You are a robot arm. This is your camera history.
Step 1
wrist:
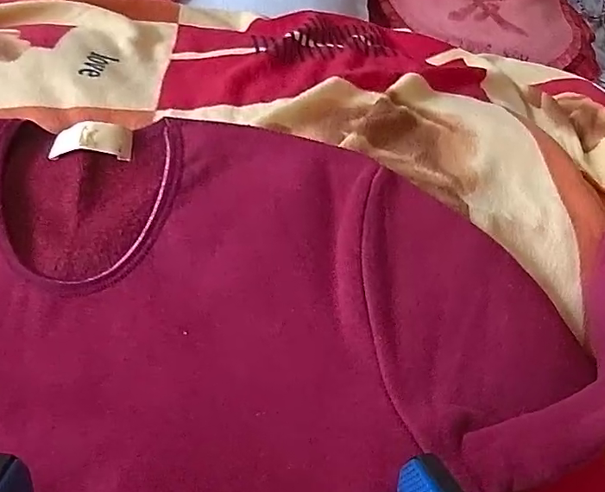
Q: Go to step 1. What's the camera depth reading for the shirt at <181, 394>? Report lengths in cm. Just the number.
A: 21.2
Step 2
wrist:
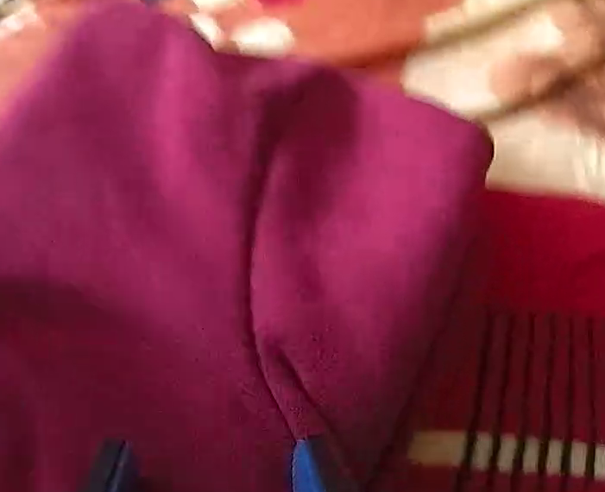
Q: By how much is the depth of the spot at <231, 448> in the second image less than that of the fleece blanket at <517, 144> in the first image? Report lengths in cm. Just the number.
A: 23.7
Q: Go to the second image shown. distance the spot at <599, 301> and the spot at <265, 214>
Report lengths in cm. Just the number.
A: 14.4
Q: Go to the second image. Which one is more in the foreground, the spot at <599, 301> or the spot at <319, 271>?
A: spot at <319, 271>
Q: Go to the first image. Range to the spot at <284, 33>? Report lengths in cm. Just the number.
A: 48.0
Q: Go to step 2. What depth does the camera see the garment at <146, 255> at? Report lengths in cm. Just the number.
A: 14.7
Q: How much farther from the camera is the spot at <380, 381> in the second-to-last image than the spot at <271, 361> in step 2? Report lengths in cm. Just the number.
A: 9.5
